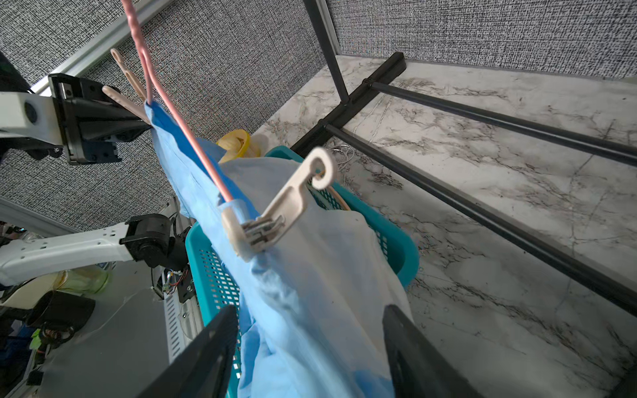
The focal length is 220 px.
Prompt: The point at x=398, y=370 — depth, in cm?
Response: 8.2cm.

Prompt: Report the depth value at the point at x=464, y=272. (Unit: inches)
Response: 11.8in.

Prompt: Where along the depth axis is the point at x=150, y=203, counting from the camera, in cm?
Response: 76.4cm.

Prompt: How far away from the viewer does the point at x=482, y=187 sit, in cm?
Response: 35.2cm.

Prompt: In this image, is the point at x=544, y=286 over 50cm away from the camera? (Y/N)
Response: N.

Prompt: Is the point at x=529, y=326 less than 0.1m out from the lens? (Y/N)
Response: N.

